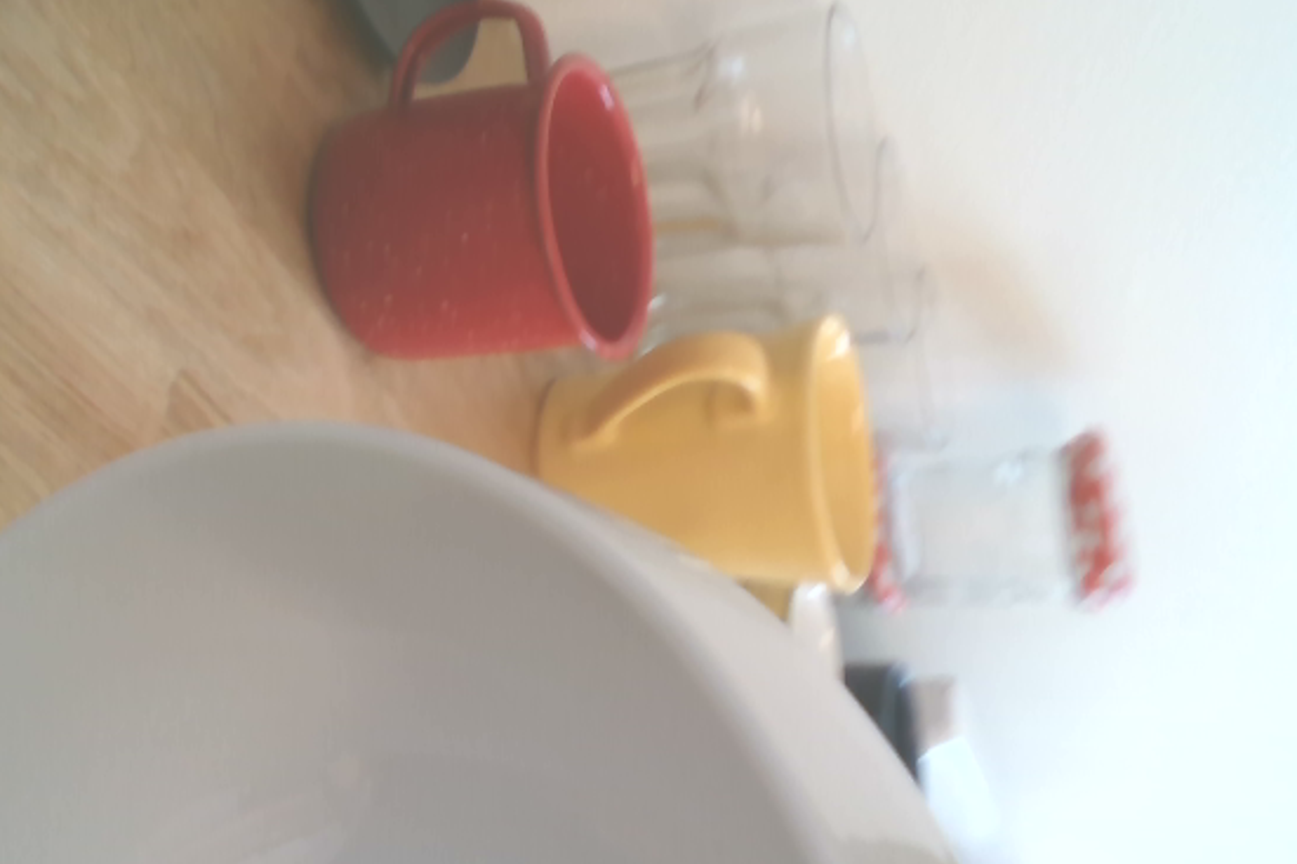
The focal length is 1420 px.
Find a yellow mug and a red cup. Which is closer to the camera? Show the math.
Yellow mug: pixel (728, 441), depth ≈ 49.2 cm
Red cup: pixel (479, 217), depth ≈ 37.7 cm
Depths: 37.7 < 49.2
Closer: red cup
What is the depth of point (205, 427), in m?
0.37
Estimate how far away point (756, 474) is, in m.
0.49
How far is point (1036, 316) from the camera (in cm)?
61.9
